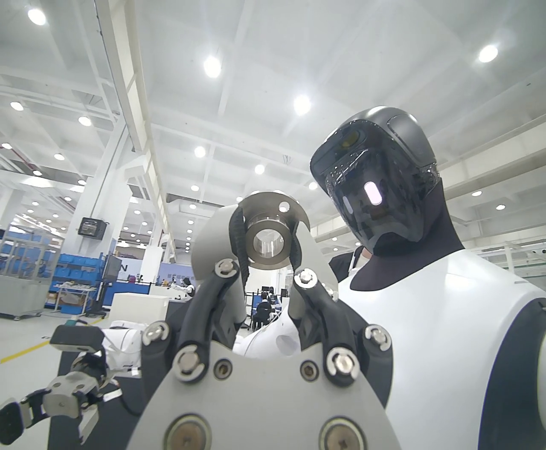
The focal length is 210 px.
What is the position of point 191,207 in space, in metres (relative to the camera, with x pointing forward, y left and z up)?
(7.965, 2.939, 0.803)

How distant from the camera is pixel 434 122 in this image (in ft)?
14.70

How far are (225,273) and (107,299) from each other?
767.1 cm

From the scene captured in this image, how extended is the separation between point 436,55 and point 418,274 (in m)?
5.43

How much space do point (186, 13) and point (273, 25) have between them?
1.58m

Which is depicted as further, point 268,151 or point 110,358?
point 268,151

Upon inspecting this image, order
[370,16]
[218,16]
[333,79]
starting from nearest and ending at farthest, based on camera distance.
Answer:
[370,16], [218,16], [333,79]

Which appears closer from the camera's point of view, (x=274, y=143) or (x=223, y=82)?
(x=223, y=82)

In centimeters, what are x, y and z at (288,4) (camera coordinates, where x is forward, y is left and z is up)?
(313.8, -36.8, 371.6)

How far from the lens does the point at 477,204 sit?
208.92 inches

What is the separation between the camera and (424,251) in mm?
282

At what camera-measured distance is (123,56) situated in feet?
11.62

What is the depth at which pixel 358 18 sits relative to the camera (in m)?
3.18

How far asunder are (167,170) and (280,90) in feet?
14.27

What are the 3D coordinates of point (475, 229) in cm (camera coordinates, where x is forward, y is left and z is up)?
(579.1, -635.0, -3.8)

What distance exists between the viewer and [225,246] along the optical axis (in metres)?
0.10

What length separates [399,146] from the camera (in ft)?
0.87

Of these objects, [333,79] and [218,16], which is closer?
[218,16]

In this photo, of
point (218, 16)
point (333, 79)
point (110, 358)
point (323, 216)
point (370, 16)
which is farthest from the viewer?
point (323, 216)

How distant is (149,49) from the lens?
386.1 cm

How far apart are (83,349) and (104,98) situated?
19.307 ft

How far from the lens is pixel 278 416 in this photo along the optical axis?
50 mm

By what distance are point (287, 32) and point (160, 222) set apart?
22.223 feet
